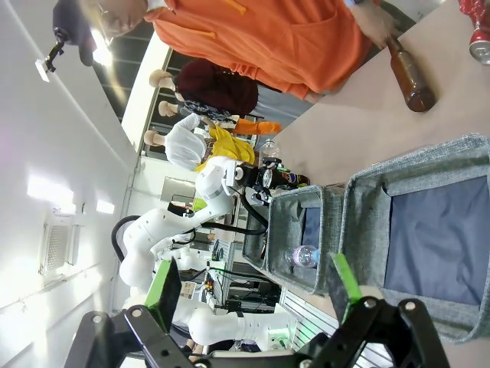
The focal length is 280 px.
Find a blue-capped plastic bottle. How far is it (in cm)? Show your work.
Position in the image: (303, 256)
Edges: (302, 245), (302, 267)
Size in pixels = 267 - 245 = 22 px
True size ≈ 5.3 cm
Distance from the camera = focal length * true size / size in pixels = 280 * 5.3 / 22 = 67.5 cm
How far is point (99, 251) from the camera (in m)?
4.058
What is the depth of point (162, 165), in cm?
549.9
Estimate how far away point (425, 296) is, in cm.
31.9
